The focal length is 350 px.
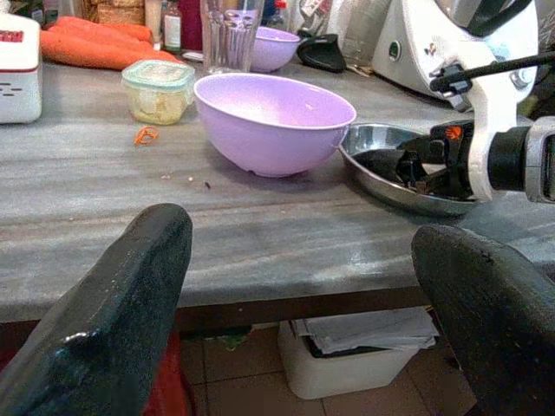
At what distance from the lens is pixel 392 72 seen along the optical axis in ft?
2.42

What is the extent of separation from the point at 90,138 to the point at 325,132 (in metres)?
0.22

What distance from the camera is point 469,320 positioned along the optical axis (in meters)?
0.08

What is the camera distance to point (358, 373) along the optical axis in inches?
31.83

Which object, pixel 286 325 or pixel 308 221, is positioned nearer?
pixel 308 221

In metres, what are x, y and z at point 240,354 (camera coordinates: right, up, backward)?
(-0.106, -0.381, -0.908)

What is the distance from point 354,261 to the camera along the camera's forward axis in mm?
244

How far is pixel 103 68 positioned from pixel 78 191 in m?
0.33

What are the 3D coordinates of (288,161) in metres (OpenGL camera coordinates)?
(0.005, 0.036, -0.284)

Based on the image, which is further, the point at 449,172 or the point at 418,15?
the point at 418,15

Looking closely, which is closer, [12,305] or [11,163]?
[12,305]

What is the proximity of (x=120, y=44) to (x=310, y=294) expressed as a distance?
489 mm

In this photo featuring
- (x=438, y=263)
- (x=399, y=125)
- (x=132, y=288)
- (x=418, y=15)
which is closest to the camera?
(x=132, y=288)

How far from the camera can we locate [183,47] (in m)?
0.68

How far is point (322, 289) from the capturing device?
0.758 ft

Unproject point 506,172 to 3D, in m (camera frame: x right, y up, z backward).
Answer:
(0.158, 0.024, -0.247)

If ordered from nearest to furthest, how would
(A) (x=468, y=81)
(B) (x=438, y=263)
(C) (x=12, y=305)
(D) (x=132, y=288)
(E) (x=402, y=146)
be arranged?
(D) (x=132, y=288) < (B) (x=438, y=263) < (C) (x=12, y=305) < (A) (x=468, y=81) < (E) (x=402, y=146)

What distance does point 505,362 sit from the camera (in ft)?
0.22

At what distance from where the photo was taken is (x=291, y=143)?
0.27 meters

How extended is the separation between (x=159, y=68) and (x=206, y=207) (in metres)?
0.22

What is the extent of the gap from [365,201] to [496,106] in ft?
0.40

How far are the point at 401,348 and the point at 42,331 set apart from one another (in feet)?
2.76

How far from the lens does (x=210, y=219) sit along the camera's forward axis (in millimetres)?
255
